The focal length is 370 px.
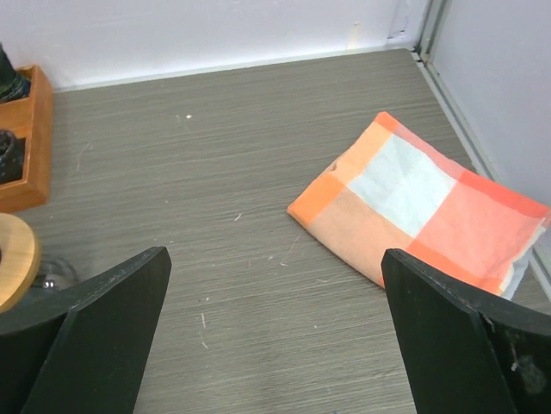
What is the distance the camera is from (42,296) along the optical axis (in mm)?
356

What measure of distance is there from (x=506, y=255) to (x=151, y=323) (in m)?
0.381

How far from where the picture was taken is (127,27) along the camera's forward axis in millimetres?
602

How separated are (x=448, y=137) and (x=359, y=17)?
270mm

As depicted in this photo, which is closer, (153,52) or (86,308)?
(86,308)

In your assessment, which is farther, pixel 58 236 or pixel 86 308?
pixel 58 236

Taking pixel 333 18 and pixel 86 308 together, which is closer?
pixel 86 308

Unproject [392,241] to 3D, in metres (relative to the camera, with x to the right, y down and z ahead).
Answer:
(0.134, 0.039, 0.424)

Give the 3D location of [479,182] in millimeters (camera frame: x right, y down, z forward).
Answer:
(248, -30, 447)

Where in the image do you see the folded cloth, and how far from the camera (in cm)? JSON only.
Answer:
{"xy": [429, 203], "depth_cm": 44.1}

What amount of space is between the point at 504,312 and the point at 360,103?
1.799ft

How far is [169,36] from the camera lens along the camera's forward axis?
24.53 inches

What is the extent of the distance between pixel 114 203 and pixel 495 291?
0.464 meters

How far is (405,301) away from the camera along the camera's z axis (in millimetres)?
124

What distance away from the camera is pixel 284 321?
403 millimetres

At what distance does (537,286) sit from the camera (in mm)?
425

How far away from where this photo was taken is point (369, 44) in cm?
68.7

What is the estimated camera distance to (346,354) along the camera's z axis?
0.381 meters
